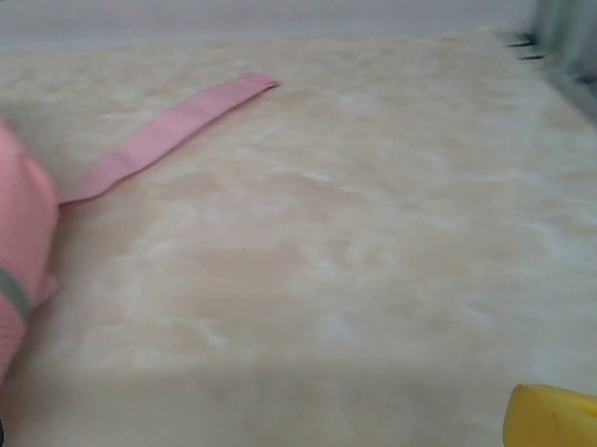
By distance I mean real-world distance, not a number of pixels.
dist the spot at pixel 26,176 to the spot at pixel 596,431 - 0.211 m
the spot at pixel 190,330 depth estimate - 0.212 m
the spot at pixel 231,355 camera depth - 0.204 m
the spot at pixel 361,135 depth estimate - 0.335 m
